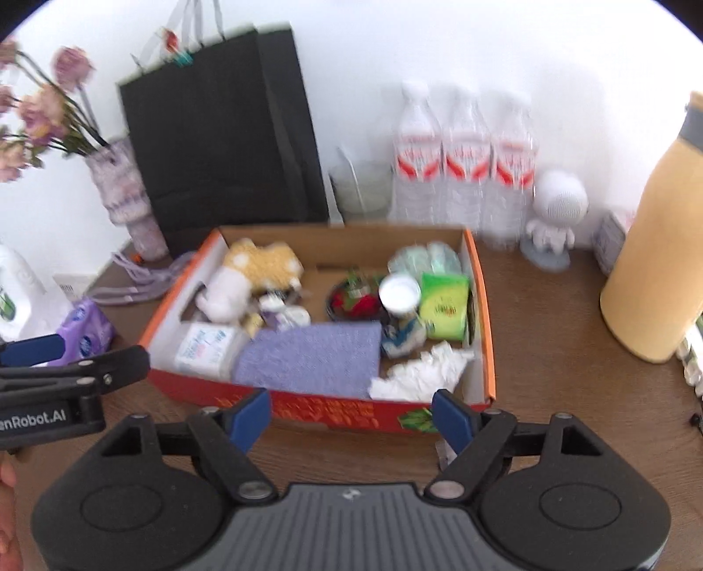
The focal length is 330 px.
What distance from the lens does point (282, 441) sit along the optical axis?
280 mm

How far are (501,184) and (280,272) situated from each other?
296mm

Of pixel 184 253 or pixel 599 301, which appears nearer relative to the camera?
pixel 599 301

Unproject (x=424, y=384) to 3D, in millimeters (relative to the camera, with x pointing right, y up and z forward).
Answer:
(61, -58, 271)

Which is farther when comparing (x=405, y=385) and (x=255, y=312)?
(x=255, y=312)

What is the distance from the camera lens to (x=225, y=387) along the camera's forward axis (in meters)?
0.25

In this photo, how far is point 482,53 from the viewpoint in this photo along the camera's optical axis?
27.7cm

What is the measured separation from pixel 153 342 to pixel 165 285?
190 mm

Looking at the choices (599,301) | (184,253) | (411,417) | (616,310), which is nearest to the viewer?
(411,417)

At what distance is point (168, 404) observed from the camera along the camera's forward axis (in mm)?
315

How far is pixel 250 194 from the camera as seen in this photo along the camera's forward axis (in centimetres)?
38.2

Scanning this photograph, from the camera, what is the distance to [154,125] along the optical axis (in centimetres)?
32.4

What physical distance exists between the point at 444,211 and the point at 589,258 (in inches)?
9.95

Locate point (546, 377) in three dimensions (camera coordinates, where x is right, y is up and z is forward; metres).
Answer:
(0.200, -0.062, 0.292)

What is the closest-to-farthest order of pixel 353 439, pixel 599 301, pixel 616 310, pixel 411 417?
pixel 411 417 → pixel 353 439 → pixel 616 310 → pixel 599 301

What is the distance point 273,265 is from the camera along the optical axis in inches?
15.02

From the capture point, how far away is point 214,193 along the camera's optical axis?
15.40 inches

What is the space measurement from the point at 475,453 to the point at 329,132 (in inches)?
17.76

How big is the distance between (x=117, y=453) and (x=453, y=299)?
0.990 feet

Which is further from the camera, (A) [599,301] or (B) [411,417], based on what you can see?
(A) [599,301]

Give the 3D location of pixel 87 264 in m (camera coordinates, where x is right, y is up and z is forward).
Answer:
(-0.809, 0.160, 0.743)

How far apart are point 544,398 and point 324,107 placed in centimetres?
44.3

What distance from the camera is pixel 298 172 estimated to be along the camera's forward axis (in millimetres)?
379
